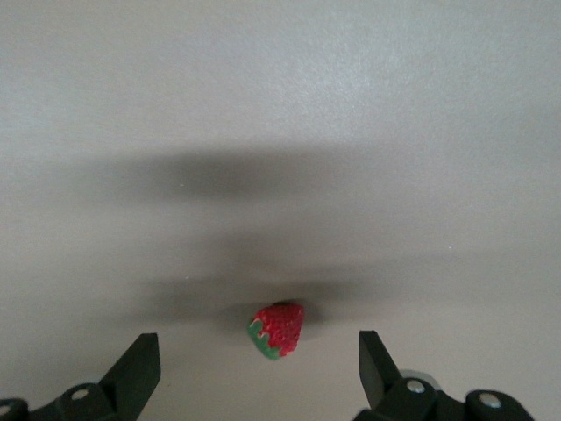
How far do the fingertips need to slide left or right to match up with the end strawberry at (278,331)? Answer: Right by 0.9 centimeters.
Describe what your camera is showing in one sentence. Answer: A small red strawberry with a green leafy end lies on a plain grey surface, with two black gripper fingers visible at the bottom of the view.
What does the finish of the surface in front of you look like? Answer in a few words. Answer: Plain, smooth grey with a soft sheen
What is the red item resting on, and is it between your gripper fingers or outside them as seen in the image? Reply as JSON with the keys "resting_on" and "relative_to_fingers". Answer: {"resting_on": "grey surface", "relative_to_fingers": "between"}
